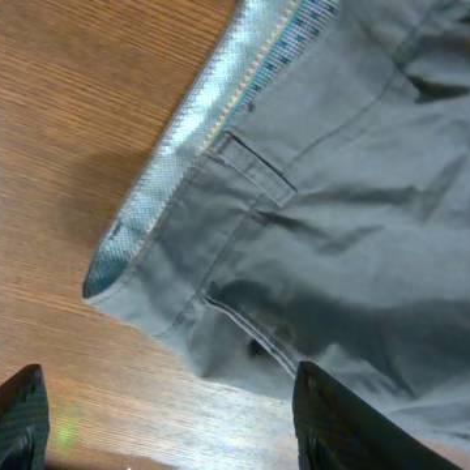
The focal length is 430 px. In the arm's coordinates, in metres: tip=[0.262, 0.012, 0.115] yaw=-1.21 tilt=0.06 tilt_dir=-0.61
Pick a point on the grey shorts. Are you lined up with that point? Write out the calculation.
Grey shorts: at (347, 234)
Going straight down, the gripper lands at: (159, 215)
Gap right in the picture ~ 0.093 m
Gap up in the picture ~ -0.015 m
Picture right, in the arm's axes = (cos(yaw), sin(yaw)) = (cos(-1.21), sin(-1.21)) = (0.353, -0.936)
Picture up, in the arm's axes = (-sin(yaw), cos(yaw)) = (0.936, 0.353)
Move = gap right * picture right + gap up * picture up = 0.093 * (0.353, -0.936) + (-0.015) * (0.936, 0.353) = (0.019, -0.092) m
Goal = tip + move = (0.262, 0.012) + (0.019, -0.092) = (0.281, -0.080) m
Distance to move = sqrt(0.019**2 + (-0.092)**2) = 0.094 m
Lined up (within 0.02 m)? 0.094 >= 0.02, so no
